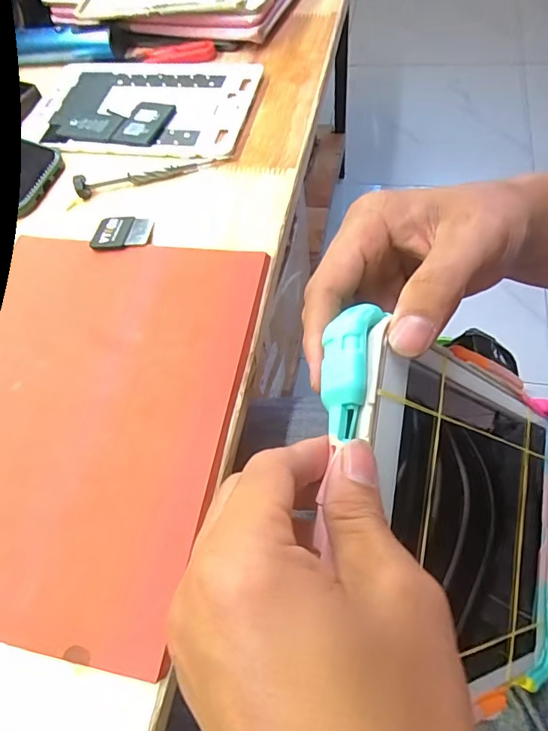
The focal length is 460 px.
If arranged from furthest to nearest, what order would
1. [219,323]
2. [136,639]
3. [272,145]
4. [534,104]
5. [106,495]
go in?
[534,104]
[272,145]
[219,323]
[106,495]
[136,639]

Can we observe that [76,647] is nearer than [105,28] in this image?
Yes

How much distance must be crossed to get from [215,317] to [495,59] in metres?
1.657

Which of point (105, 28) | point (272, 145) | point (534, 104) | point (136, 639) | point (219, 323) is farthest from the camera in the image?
point (534, 104)

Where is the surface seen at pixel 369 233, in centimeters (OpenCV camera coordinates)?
(4.4, -6.0, 20.9)

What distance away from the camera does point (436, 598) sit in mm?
119

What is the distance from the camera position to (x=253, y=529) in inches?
4.92

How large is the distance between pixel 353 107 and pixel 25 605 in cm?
177.1

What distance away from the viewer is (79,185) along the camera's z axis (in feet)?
1.165

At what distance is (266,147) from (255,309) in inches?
6.19

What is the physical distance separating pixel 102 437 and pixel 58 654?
0.104 metres

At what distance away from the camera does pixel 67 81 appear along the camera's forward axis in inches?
17.26

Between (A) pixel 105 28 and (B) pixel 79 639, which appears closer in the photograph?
(B) pixel 79 639

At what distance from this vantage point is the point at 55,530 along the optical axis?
0.786ft

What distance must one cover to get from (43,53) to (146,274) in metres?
0.306

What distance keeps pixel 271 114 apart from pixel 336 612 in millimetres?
392

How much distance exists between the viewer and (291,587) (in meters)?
0.113

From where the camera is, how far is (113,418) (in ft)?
0.870

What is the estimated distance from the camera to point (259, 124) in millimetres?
386

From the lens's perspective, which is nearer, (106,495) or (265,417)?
(106,495)

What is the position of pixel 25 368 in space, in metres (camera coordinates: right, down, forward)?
(-0.156, 0.002, 0.287)

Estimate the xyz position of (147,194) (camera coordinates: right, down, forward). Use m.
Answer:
(-0.100, -0.136, 0.363)

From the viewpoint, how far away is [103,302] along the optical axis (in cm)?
30.3
